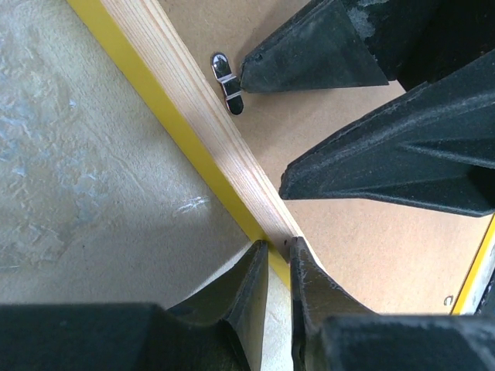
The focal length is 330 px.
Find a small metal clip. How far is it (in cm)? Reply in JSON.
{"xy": [227, 79], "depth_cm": 12.6}
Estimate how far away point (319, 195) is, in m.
0.103
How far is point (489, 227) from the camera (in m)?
0.398
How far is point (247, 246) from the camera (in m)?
0.156
